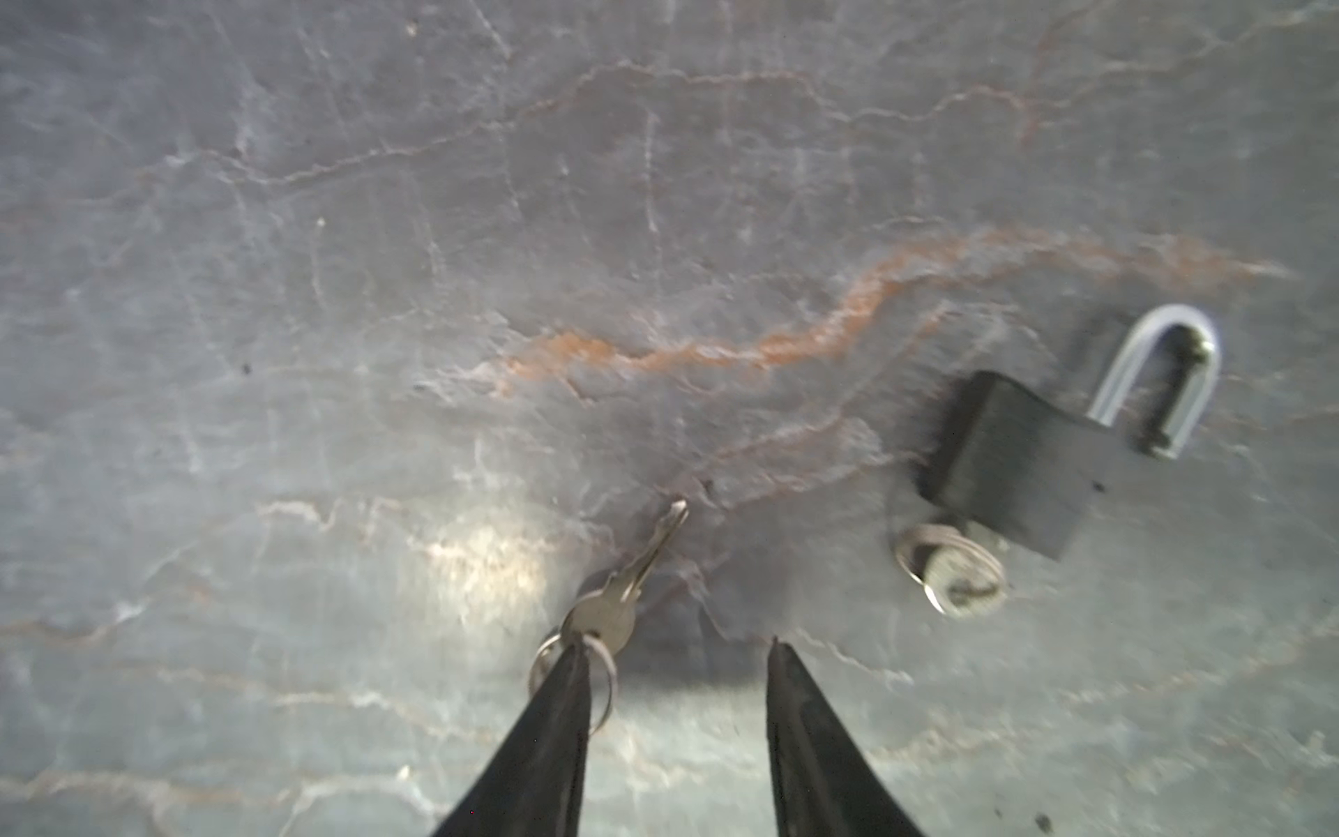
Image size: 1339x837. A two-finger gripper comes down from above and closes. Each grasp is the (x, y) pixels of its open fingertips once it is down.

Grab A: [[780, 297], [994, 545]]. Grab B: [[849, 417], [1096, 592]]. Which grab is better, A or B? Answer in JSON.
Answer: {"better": "B", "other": "finger_hits_object"}

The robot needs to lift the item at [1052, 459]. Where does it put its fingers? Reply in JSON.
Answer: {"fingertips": [[900, 332], [1112, 560]]}

